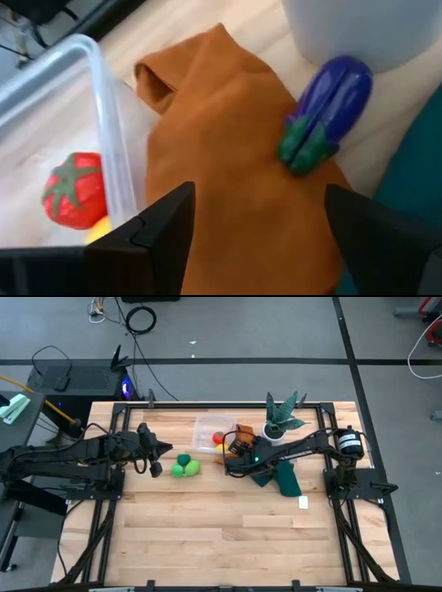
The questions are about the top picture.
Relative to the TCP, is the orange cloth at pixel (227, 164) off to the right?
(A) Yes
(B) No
(B) No
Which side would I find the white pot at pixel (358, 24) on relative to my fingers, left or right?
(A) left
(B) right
(B) right
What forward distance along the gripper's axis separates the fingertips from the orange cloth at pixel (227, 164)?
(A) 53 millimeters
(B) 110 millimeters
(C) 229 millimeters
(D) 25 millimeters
(D) 25 millimeters
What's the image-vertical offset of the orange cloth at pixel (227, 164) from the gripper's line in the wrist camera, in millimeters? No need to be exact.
up by 3 millimeters
